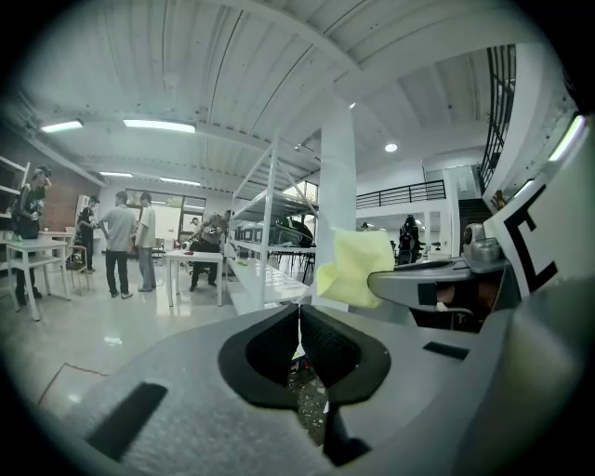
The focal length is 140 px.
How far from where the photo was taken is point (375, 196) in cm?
640.1

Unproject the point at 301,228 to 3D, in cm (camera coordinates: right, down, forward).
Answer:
(4.3, -5.9, 120.3)

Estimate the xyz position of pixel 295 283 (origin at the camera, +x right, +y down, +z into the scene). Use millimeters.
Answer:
(-18, 540, 1524)

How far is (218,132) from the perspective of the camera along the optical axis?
1.896 m

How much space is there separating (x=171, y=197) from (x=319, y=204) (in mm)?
5559

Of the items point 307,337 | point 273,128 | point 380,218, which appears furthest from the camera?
point 380,218

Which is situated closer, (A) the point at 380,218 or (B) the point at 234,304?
(B) the point at 234,304

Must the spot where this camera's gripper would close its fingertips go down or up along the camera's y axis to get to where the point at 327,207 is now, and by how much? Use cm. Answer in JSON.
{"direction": "up", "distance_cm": 27.8}

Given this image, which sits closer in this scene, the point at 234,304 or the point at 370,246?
the point at 370,246

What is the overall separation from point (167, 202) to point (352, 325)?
6.122m

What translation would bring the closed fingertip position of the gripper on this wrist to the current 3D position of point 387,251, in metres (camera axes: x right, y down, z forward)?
(0.097, -0.034, 0.035)

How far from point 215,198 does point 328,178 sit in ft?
16.640

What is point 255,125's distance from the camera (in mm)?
1978

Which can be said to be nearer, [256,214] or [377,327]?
[377,327]

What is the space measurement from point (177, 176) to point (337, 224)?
482.3 cm

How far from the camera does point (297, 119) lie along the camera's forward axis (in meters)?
1.874

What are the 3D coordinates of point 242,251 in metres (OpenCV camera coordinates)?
(-1.140, 0.344, 2.811)

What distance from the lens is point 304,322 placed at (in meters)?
0.096

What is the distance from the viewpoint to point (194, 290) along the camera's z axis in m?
2.199

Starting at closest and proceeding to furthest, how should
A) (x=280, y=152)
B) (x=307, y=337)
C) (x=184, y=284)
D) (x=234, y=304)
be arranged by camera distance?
1. (x=307, y=337)
2. (x=280, y=152)
3. (x=234, y=304)
4. (x=184, y=284)

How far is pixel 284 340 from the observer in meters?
0.082

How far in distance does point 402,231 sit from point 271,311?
3.664 metres

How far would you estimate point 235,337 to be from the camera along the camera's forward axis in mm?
58

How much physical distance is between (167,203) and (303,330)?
6079 mm

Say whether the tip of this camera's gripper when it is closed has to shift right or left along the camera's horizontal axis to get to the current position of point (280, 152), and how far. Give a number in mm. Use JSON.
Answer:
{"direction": "left", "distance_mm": 161}

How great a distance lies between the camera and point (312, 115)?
1775 millimetres

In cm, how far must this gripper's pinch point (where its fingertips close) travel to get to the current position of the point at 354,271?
6.6
